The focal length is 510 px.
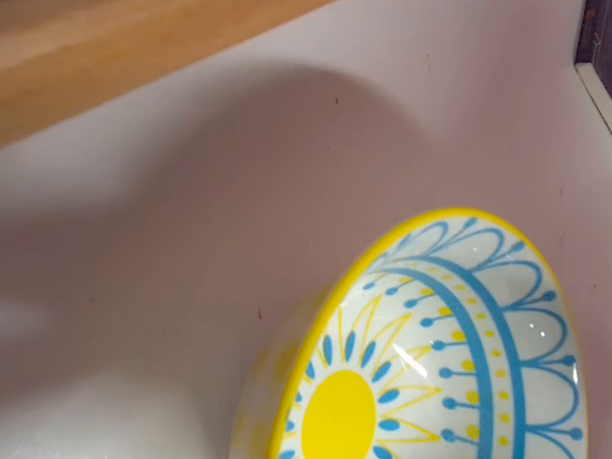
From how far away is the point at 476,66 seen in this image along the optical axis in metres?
0.24

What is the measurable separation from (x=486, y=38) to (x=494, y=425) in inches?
6.33

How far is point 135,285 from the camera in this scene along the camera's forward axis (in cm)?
12.4

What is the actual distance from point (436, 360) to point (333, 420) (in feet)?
0.12

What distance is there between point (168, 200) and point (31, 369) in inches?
1.92

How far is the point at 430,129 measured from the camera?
0.697 ft

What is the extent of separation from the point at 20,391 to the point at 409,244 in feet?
0.31

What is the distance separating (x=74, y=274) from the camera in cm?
11.3

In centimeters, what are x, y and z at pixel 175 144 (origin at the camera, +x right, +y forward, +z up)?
(-3.5, 13.1, 2.1)

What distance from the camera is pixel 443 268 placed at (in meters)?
0.15

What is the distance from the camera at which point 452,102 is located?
0.22m

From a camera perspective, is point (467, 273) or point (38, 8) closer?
point (38, 8)

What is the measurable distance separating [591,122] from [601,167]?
1.25 inches

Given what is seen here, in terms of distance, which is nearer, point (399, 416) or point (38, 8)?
point (38, 8)

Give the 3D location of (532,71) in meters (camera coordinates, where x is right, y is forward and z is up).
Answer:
(0.117, 0.278, 0.078)

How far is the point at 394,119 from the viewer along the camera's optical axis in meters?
0.20

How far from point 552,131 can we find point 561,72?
3.5cm

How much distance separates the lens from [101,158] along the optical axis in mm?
117

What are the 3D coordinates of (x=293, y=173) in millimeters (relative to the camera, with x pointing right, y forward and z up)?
(-5, 161, 17)

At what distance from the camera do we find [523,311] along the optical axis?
0.16m
